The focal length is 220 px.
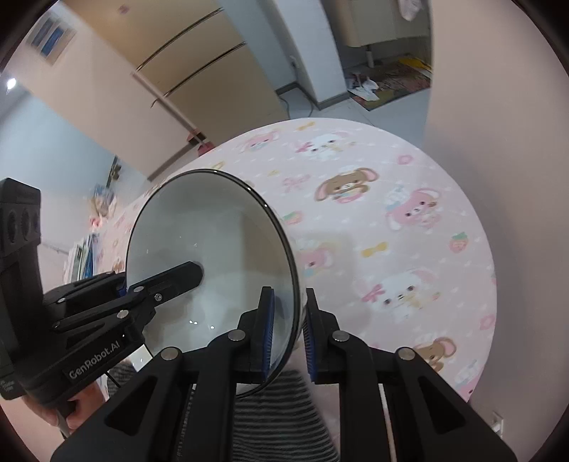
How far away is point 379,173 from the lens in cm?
29.3

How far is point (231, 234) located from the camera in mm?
133

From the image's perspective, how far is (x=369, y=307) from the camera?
0.241m

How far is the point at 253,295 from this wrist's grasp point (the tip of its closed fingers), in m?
0.020

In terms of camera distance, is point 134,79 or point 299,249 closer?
point 299,249

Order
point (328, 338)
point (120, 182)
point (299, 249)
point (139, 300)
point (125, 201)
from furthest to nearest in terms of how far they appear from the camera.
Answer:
point (120, 182), point (125, 201), point (299, 249), point (139, 300), point (328, 338)

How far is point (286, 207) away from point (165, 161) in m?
1.898

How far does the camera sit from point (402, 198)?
0.268m

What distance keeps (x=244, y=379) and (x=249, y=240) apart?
8.1 centimetres

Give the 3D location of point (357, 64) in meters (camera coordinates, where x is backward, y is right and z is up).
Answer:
(-1.388, 0.647, 1.519)

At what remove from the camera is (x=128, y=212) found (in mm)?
535

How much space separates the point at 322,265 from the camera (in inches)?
11.08

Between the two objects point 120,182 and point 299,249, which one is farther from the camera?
point 120,182

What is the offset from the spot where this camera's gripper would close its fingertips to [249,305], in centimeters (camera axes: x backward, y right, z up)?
(-0.5, -2.3, -0.7)

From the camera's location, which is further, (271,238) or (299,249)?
(299,249)

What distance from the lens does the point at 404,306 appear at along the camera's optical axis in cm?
22.5

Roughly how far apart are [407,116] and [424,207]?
4.147 feet

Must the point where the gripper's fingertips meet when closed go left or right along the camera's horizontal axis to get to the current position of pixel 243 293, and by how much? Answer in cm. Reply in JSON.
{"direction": "left", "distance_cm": 2.7}

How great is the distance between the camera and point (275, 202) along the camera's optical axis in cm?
34.1

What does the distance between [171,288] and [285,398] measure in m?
0.193

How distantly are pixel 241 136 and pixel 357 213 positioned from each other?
307 millimetres

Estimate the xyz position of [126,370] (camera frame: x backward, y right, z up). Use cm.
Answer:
(-30.9, -33.3, -28.3)

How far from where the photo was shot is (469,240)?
21.2 cm

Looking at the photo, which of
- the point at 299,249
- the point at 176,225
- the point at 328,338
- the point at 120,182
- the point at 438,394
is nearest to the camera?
the point at 438,394

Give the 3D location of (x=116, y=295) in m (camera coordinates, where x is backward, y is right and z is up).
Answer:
(-0.121, -0.121, -0.042)

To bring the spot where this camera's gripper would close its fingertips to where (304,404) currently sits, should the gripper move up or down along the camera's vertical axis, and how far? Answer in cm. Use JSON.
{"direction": "down", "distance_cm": 16.0}

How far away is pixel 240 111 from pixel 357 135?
1069 mm
